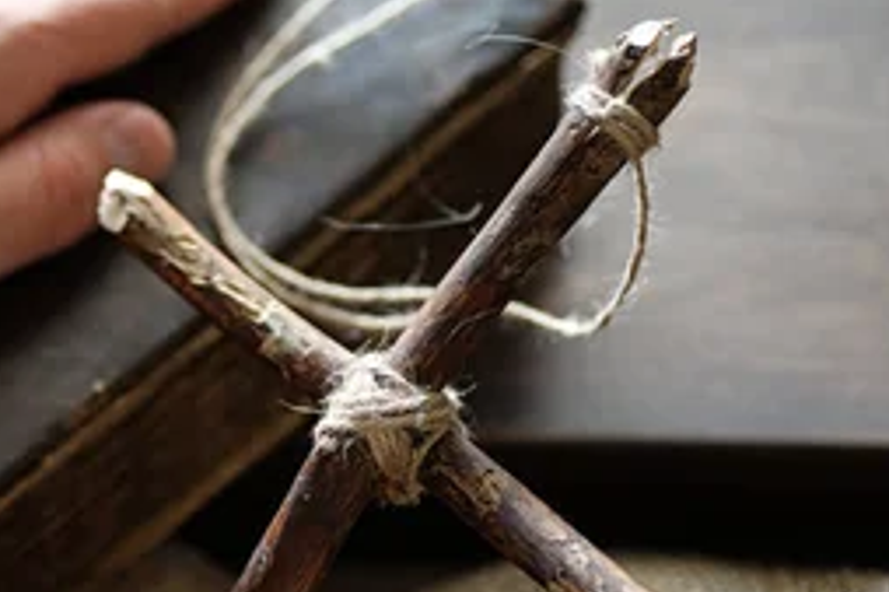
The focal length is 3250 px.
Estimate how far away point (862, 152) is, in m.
0.76
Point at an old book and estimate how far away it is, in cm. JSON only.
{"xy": [57, 359], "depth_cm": 66.8}
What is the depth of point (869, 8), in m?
0.79
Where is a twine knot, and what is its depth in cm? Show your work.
Position in the image: (386, 425)
Endpoints: (351, 362), (421, 495)
Apparent size = √((421 − 351)² + (495 − 362)²) = 150 px
Actual size ≈ 2.6 cm
Depth = focal length × actual size / apparent size = 3250 × 2.6 / 150 = 56.3 cm
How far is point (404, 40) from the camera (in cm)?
70.7
